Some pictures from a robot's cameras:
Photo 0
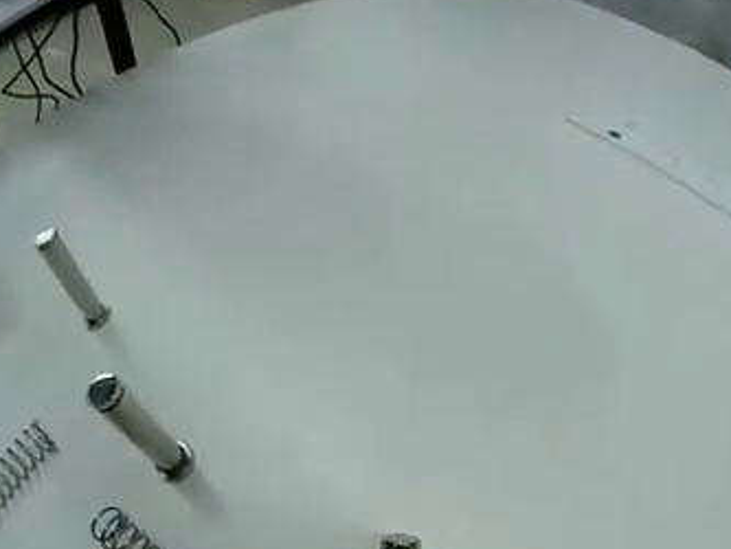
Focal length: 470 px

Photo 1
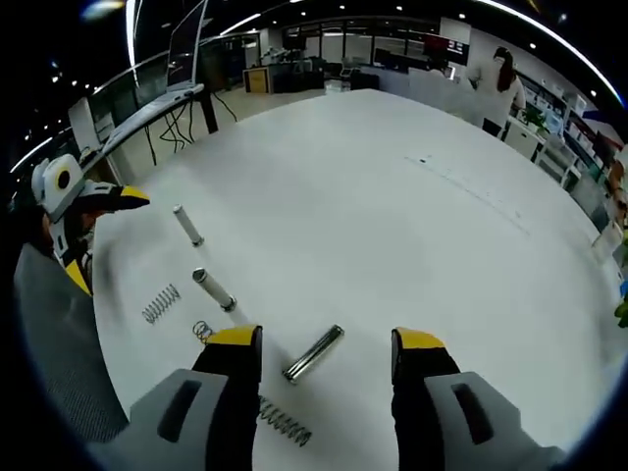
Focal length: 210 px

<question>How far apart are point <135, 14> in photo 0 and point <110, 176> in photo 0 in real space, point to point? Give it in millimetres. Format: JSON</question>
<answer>{"result_mm": 4874}</answer>
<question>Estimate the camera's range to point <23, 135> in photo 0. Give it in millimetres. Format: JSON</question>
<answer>{"result_mm": 405}</answer>
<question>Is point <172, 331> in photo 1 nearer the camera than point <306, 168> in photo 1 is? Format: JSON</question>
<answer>{"result": true}</answer>
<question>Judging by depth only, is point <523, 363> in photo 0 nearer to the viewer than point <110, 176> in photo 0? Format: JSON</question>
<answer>{"result": true}</answer>
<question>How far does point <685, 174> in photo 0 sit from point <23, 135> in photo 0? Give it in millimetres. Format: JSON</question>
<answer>{"result_mm": 651}</answer>
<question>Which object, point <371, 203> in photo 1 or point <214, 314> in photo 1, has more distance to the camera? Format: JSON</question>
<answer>{"result": "point <371, 203> in photo 1"}</answer>
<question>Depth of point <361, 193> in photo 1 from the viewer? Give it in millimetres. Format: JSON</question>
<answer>{"result_mm": 274}</answer>
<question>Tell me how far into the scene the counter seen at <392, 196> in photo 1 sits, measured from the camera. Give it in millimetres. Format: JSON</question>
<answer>{"result_mm": 271}</answer>
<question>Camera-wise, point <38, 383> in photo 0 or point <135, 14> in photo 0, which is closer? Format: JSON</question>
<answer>{"result": "point <38, 383> in photo 0"}</answer>
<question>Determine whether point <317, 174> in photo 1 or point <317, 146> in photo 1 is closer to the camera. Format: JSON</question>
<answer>{"result": "point <317, 174> in photo 1"}</answer>
